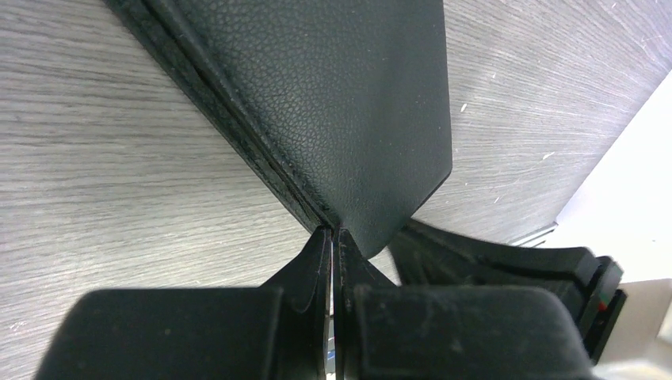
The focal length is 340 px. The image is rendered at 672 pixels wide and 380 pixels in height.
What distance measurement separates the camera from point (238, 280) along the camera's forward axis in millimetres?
190

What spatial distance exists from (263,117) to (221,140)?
23mm

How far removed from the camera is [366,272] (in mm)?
90

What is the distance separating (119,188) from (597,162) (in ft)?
2.356

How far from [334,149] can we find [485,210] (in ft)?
0.921

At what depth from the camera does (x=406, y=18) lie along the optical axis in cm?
14.7

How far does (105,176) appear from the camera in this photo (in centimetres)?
11.6

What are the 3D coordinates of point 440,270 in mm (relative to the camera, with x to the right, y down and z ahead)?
(59, 45, 192)

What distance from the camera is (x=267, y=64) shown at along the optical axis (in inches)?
4.66

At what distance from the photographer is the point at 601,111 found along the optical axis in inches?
16.77

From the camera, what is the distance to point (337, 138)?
0.148 m

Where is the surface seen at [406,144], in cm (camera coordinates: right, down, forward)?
(3.7, -2.5, 18.1)

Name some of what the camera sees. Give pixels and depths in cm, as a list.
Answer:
- case [349, 103]: 14.5 cm

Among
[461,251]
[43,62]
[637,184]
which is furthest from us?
[637,184]

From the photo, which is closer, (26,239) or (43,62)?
(43,62)

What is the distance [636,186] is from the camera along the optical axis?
58.3cm

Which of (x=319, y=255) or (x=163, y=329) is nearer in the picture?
(x=163, y=329)

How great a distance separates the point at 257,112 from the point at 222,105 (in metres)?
0.012
